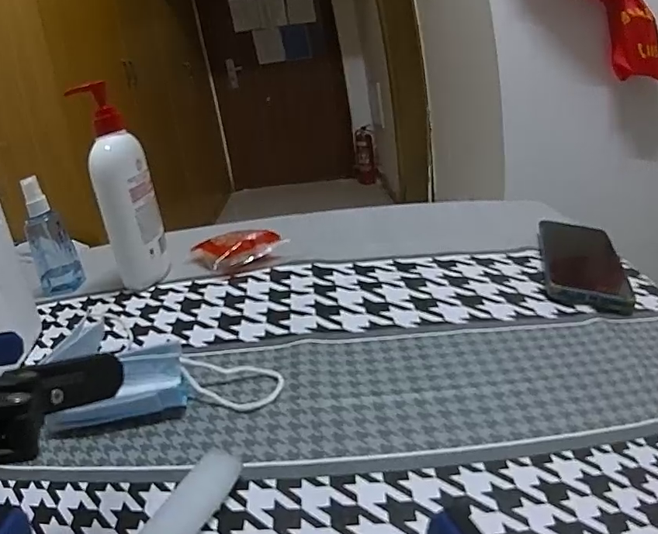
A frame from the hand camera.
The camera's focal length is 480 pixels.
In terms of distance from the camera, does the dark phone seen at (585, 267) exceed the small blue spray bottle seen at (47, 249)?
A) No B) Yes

A

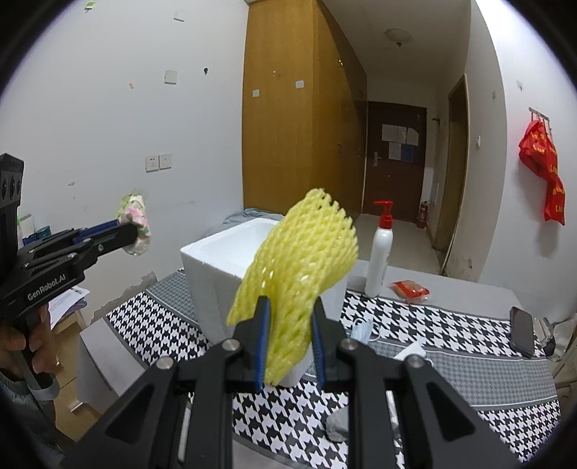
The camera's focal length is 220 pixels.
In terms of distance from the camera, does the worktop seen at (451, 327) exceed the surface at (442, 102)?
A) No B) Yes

A

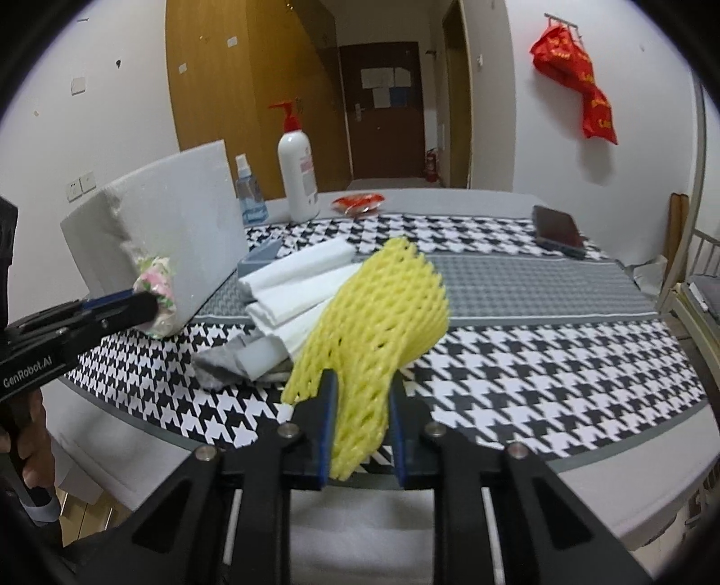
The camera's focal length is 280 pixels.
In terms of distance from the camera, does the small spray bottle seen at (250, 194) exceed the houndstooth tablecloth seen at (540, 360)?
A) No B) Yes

B

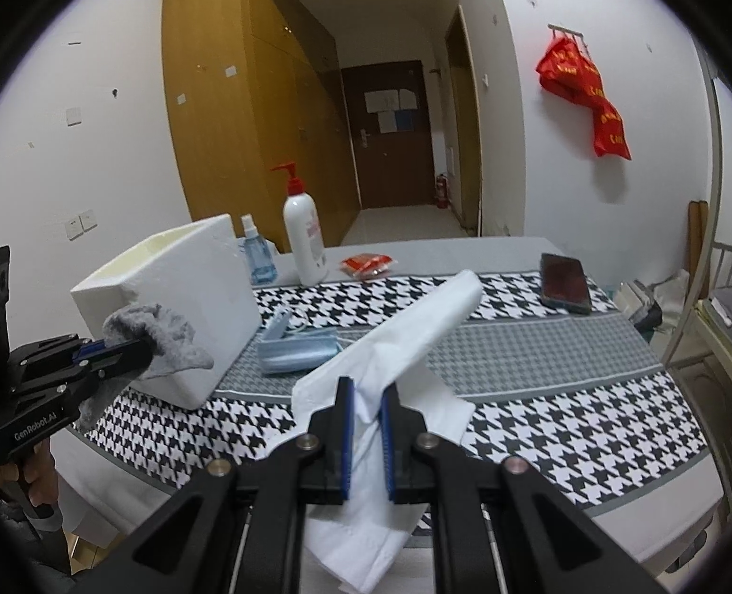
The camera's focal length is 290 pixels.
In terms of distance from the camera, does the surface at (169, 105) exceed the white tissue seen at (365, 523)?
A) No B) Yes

B

